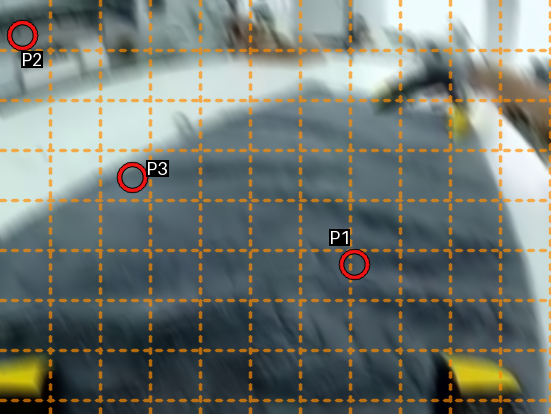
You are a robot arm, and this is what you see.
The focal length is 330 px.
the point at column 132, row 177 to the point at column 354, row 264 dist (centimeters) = 18.3
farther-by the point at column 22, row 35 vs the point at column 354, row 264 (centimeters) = 158.6
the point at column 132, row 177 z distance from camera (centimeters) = 24.8
